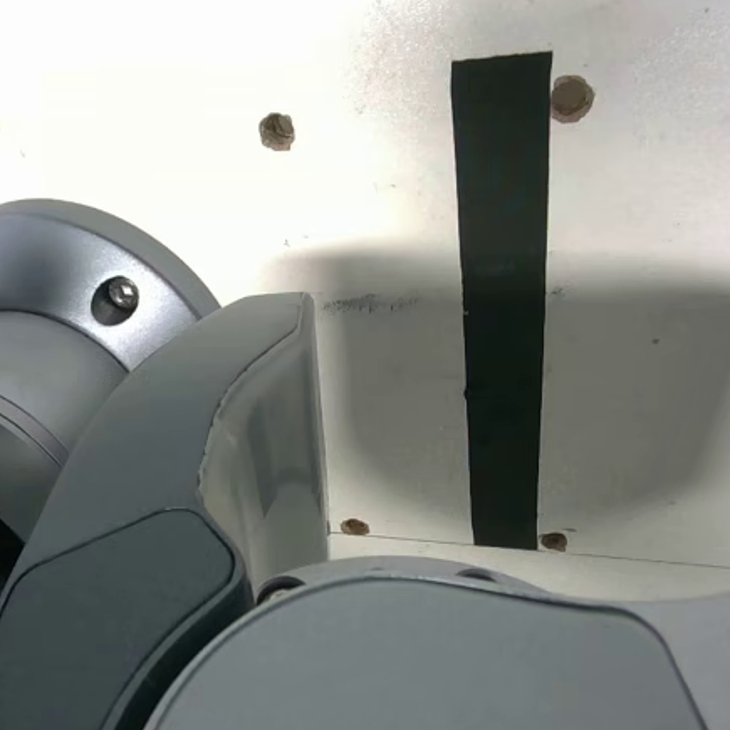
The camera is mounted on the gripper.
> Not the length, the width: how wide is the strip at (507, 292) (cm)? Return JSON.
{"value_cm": 1.9}
